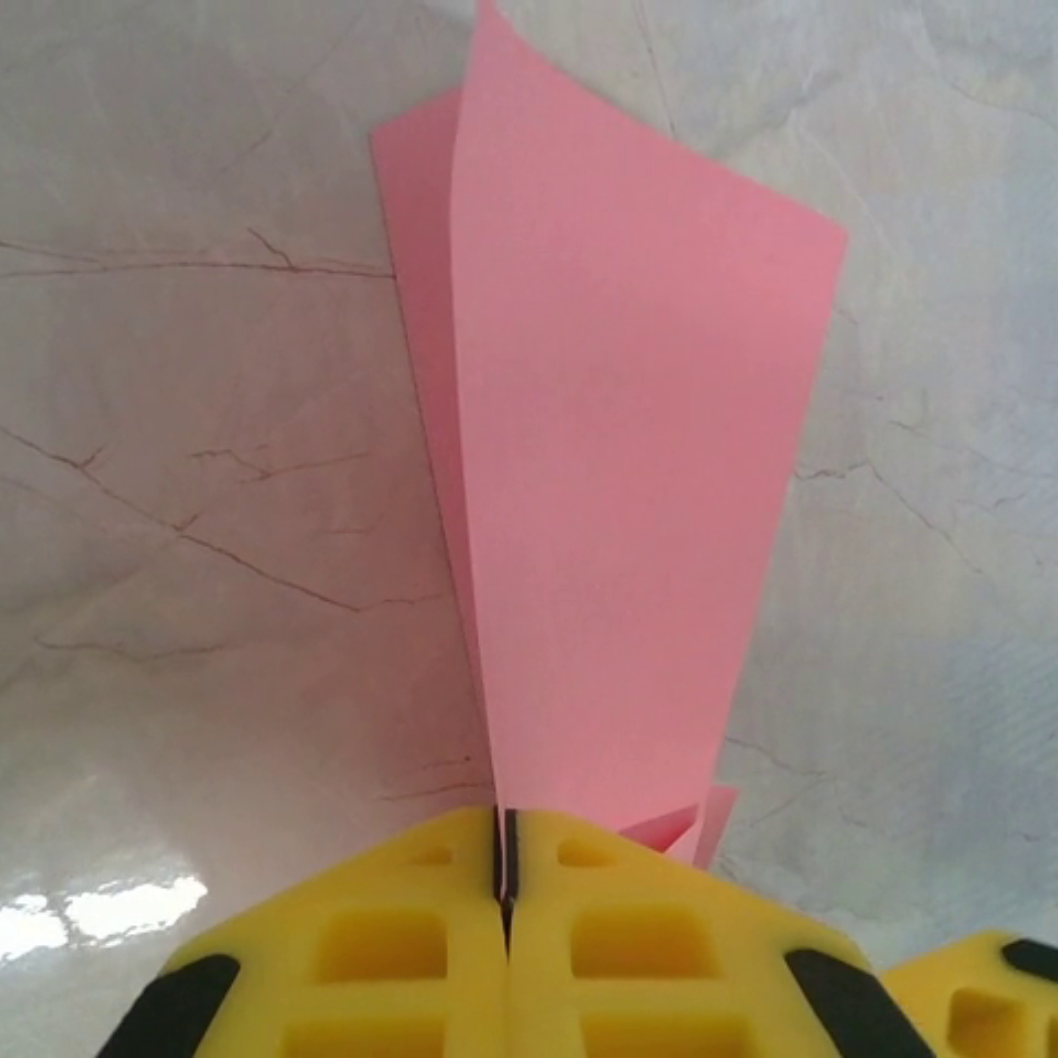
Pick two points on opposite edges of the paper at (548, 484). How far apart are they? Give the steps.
Actual size ≈ 12.1 cm
Endpoints: (493, 759), (624, 115)
Size in the image = sqrt((624 - 493)^2 + (759 - 115)^2) = 657 px
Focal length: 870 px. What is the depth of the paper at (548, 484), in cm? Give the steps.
Distance = focal length * actual size / size in the image = 870 * 12.1 / 657 = 16.0 cm
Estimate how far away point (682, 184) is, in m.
0.174
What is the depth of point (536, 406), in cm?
15.6
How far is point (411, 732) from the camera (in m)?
0.143
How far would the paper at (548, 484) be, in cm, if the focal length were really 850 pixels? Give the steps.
Distance = focal length * actual size / size in the image = 850 * 12.1 / 657 = 15.7 cm
